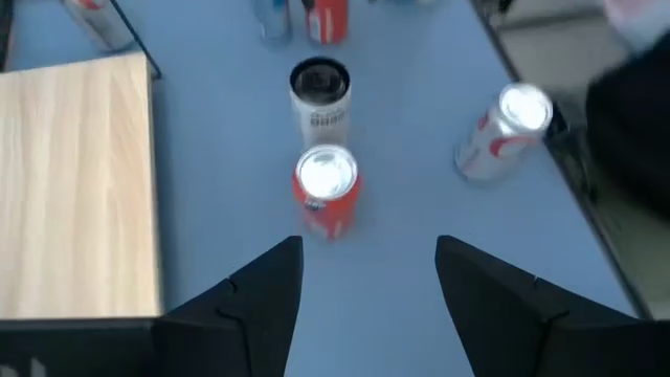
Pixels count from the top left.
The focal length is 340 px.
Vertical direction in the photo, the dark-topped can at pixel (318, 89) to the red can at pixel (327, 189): down.
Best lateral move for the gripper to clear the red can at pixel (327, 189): right.
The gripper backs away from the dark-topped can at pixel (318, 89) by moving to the right.
